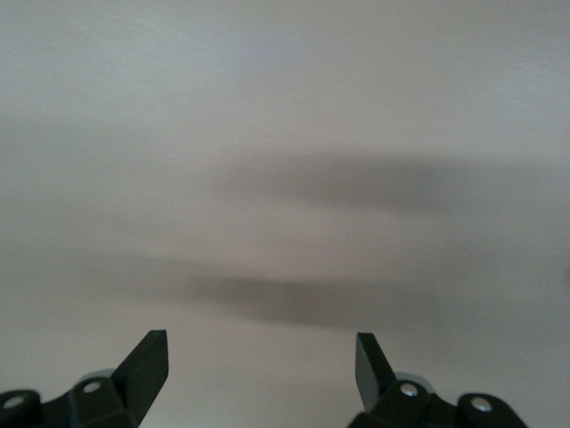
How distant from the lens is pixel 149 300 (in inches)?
9.38

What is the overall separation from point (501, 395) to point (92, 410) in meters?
0.27

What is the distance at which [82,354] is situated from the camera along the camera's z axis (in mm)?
252

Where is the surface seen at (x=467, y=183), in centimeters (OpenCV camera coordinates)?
(11.0, -2.0, 21.0)

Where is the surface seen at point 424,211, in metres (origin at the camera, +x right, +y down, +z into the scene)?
(0.086, -0.002, 0.216)

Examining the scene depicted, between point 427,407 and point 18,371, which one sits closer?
point 427,407

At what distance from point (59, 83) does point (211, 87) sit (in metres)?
0.09

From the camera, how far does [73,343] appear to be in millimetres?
250

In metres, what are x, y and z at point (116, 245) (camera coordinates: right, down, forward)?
(-0.114, 0.020, 0.228)

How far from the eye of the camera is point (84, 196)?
220mm

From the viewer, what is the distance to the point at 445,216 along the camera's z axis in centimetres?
21.6

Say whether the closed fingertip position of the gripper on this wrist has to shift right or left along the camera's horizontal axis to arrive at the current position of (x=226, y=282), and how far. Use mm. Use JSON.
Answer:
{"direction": "left", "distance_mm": 30}

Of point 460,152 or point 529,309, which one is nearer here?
point 460,152

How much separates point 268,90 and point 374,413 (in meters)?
0.17

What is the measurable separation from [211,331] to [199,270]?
0.153ft

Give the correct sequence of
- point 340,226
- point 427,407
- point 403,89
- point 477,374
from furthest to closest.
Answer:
point 477,374, point 340,226, point 403,89, point 427,407

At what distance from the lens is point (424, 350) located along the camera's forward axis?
0.794ft

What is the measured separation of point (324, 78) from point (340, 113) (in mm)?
22

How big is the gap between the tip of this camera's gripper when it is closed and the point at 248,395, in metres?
0.12

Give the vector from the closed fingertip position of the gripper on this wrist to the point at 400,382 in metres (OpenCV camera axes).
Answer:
(0.047, -0.007, -0.055)

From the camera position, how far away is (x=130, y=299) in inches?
9.39

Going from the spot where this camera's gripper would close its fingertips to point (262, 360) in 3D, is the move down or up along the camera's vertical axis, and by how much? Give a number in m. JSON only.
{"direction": "down", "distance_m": 0.045}

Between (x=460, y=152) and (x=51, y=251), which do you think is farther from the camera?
(x=51, y=251)

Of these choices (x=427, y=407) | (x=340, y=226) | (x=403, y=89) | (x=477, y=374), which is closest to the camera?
(x=427, y=407)

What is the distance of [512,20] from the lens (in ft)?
0.61

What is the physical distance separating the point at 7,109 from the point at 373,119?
221 millimetres

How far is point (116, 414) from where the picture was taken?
0.09 m
